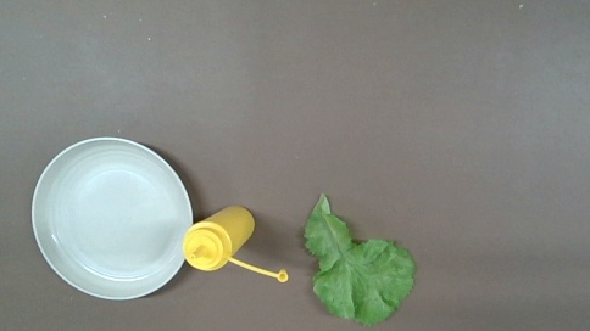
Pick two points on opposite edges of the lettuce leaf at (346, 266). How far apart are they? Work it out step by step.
Physical size ≈ 14.4 cm
Edges: (304, 238), (401, 302)
Size in pixels = √((401 - 304)² + (302 - 238)²) = 116 px
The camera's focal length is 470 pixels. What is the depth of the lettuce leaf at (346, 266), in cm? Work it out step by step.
Distance from the camera = focal length × physical size / size in pixels = 470 × 14.4 / 116 = 58.3 cm
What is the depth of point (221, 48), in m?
0.554
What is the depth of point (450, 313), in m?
0.589
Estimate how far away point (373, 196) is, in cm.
57.2
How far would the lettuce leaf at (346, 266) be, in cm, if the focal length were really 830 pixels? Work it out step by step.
Distance from the camera = focal length × physical size / size in pixels = 830 × 14.4 / 116 = 103.0 cm
